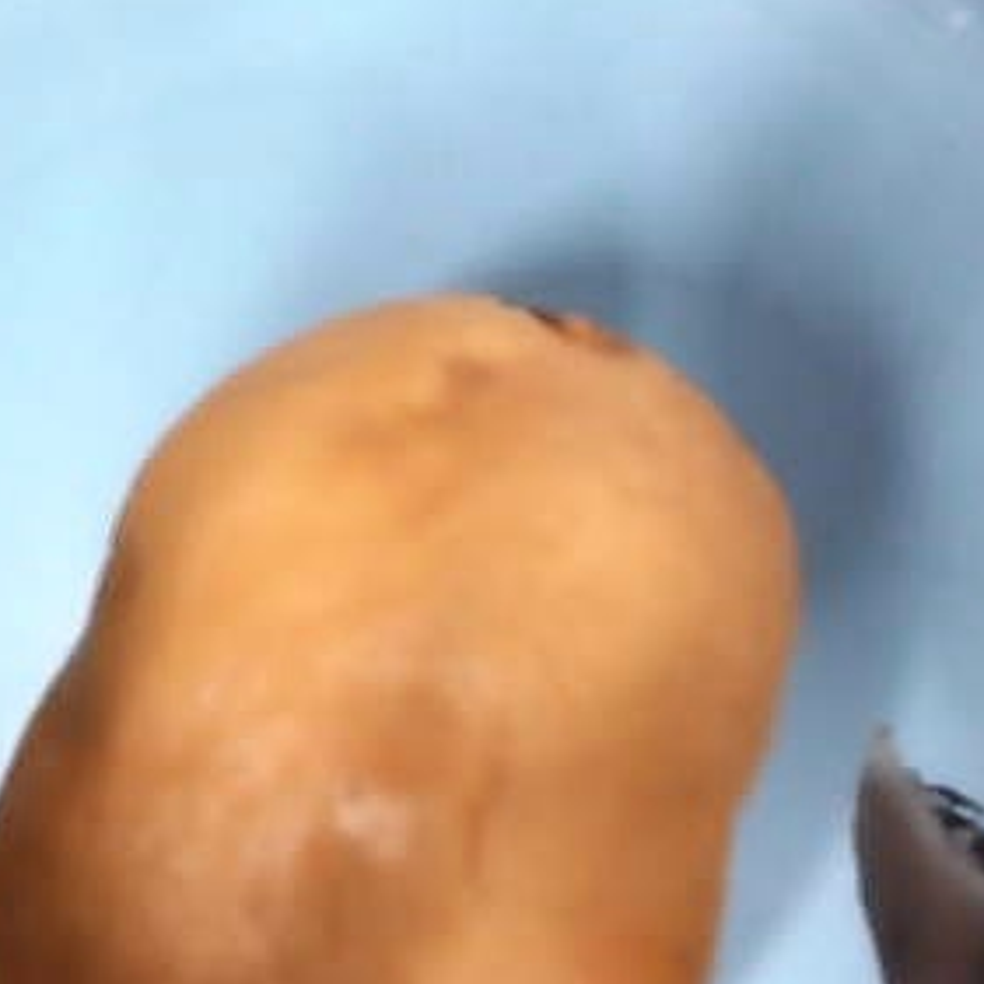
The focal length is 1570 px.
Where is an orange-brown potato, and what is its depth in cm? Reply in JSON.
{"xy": [344, 908], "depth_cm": 10.2}
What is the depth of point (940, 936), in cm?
11.8
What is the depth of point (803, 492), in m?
0.15
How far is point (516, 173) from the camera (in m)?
0.15
